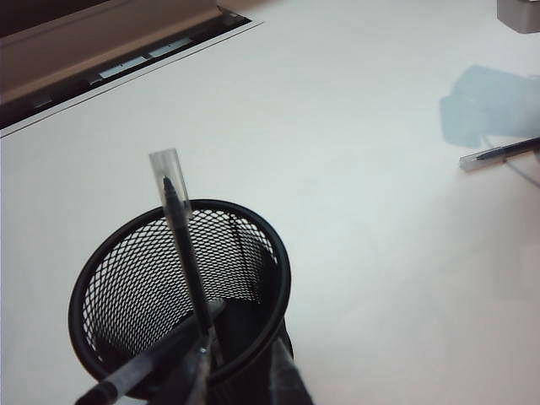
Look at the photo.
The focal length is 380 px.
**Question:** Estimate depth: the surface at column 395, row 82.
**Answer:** 16.5 in

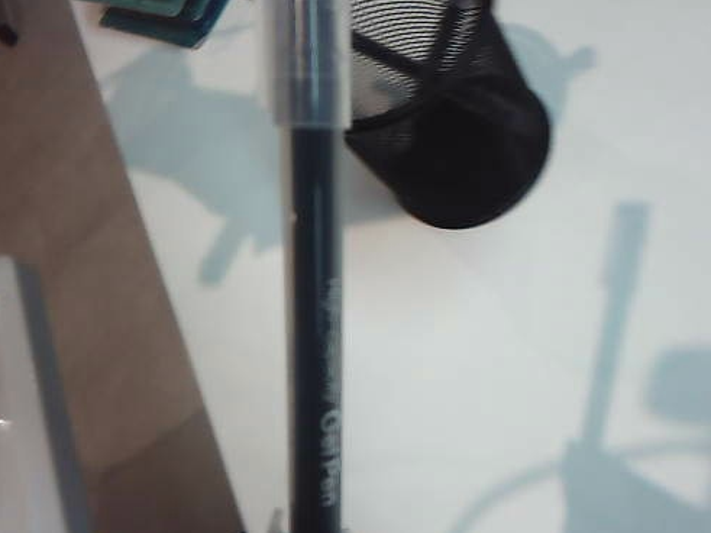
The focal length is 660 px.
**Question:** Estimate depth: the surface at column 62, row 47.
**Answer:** 81.5 in

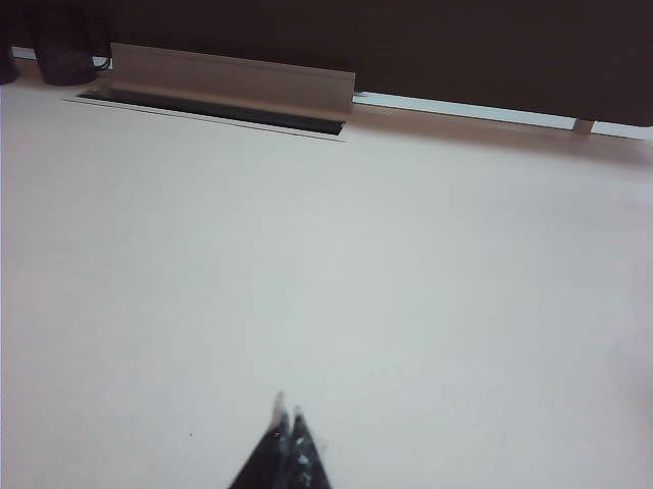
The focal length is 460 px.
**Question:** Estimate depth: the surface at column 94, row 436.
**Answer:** 9.0 in

